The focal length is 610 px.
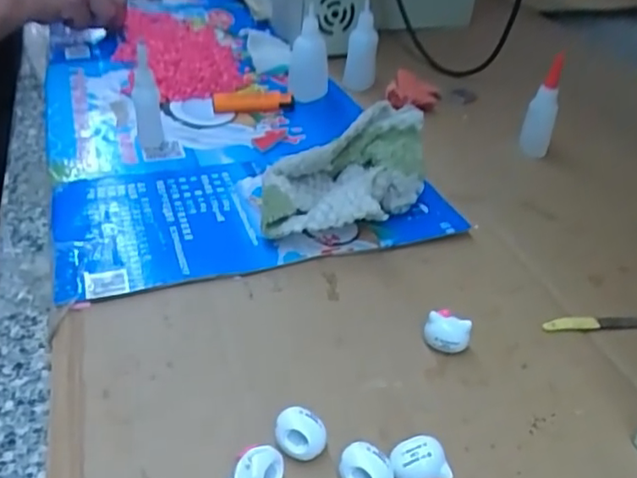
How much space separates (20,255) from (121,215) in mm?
73

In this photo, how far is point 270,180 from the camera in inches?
17.49

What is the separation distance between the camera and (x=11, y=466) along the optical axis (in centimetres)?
29.1

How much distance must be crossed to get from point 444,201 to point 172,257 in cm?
21.0

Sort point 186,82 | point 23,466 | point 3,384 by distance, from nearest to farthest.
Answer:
point 23,466 < point 3,384 < point 186,82

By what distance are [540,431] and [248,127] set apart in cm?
37.2

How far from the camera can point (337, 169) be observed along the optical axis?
44.4 centimetres

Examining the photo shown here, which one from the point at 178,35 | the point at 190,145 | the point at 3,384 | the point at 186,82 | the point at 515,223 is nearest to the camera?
the point at 3,384

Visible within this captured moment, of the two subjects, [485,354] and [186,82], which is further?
[186,82]

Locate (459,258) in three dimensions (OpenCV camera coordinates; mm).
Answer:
(99, 14, 427)

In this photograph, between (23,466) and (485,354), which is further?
(485,354)

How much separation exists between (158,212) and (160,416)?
0.185 m

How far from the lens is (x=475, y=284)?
16.04 inches

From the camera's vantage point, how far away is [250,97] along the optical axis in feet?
1.923

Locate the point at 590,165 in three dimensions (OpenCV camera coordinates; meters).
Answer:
(0.254, -0.069, 0.569)

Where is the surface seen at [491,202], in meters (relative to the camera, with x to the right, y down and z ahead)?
(0.142, -0.030, 0.497)

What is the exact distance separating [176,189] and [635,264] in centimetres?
34.6

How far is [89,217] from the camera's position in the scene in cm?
44.0

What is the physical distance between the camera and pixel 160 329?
0.358 metres

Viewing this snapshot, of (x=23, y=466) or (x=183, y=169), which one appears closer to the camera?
(x=23, y=466)

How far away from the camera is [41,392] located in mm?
328

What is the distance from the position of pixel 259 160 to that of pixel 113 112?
6.36 inches

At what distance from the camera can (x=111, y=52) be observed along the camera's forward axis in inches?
27.57
